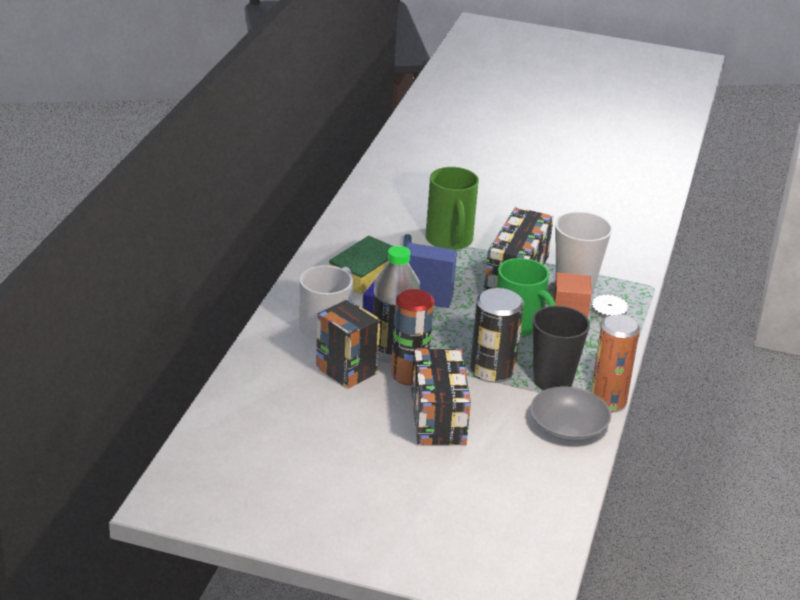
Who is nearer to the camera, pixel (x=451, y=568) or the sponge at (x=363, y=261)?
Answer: pixel (x=451, y=568)
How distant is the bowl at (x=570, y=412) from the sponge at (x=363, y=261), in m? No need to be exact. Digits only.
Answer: 0.4
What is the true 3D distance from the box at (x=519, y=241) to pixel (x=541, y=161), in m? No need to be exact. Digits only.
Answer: 0.4
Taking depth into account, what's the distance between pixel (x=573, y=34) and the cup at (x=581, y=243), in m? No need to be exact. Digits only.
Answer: 1.0
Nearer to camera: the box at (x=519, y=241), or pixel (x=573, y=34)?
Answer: box at (x=519, y=241)
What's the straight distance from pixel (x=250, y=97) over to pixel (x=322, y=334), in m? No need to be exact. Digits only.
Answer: 0.6
